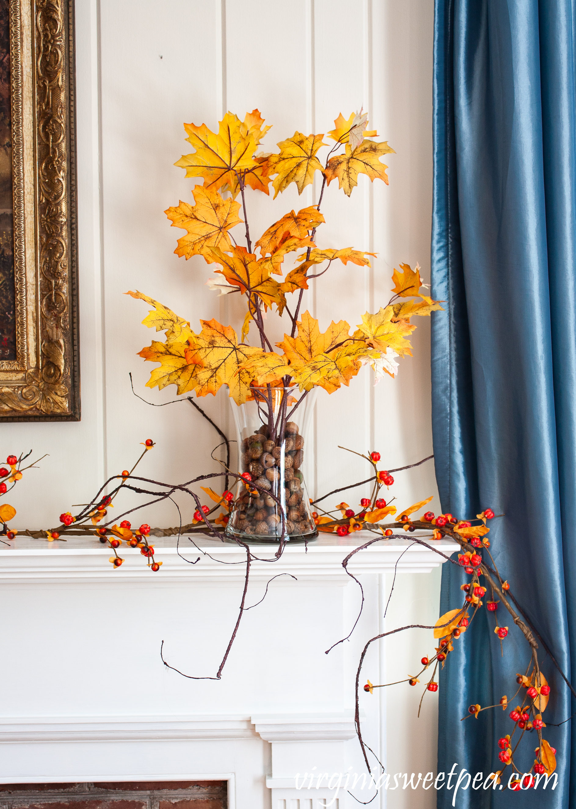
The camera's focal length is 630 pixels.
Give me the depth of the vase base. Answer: About 0.925 m.
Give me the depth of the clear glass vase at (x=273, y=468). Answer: About 0.928 m.
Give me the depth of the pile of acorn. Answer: About 0.928 m.
